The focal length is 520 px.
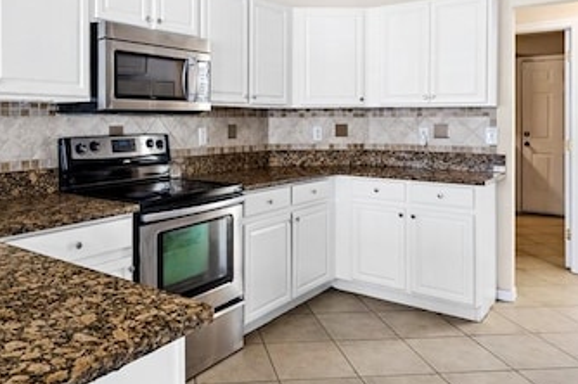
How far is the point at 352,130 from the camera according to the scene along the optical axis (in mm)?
4277

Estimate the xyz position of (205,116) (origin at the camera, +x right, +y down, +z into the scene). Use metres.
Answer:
(-0.58, -0.52, 3.47)

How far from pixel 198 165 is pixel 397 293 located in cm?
159

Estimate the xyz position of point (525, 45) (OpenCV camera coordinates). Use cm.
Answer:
(294, -189, 691)

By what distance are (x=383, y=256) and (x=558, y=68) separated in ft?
14.5

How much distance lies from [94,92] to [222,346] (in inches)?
57.3

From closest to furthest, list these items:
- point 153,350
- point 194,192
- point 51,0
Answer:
point 153,350 → point 51,0 → point 194,192

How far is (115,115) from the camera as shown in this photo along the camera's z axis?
2.80 metres

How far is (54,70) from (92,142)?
23.8 inches

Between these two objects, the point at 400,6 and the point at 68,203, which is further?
the point at 400,6

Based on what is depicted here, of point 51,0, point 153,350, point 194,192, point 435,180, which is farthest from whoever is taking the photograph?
point 435,180

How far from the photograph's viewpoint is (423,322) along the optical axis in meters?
3.49

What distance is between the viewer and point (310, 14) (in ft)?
12.5

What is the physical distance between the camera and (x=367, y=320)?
136 inches

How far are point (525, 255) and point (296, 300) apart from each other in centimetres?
274

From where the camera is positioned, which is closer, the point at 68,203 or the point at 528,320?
the point at 68,203

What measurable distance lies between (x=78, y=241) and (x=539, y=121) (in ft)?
21.1

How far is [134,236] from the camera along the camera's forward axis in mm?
2193

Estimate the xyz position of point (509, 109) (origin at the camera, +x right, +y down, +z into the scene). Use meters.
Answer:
(1.50, -0.59, 3.81)

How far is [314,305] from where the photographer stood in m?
3.68

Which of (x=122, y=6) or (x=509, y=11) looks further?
(x=509, y=11)

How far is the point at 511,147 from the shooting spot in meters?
3.83

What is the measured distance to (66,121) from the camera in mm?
2556
